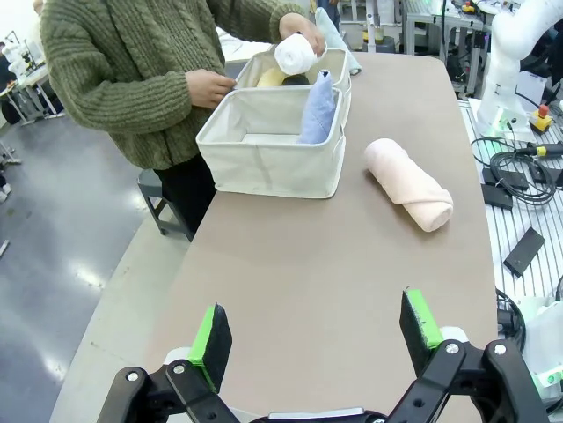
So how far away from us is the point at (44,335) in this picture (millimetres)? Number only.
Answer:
1501
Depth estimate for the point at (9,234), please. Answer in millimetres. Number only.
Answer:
2173
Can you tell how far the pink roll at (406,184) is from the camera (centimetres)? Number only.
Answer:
55.5
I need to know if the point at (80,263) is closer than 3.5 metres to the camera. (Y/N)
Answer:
Y
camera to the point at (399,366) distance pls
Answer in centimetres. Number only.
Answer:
42.8
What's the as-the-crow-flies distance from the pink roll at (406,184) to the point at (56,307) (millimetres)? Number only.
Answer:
2072
